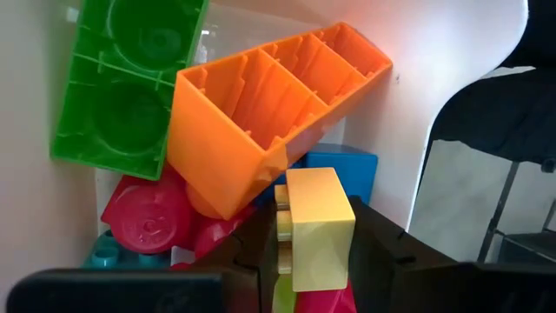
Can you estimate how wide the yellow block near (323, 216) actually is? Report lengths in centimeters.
About 1.8 centimeters.
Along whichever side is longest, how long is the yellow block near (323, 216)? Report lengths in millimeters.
It's about 41 millimeters long.
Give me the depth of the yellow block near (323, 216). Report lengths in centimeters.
Looks like 8.2 centimeters.
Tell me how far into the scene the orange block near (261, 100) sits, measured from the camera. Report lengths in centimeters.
Approximately 8.5 centimeters.
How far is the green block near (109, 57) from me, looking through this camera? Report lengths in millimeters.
I'd say 86 millimeters.
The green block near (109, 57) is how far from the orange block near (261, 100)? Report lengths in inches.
They're about 1.9 inches apart.
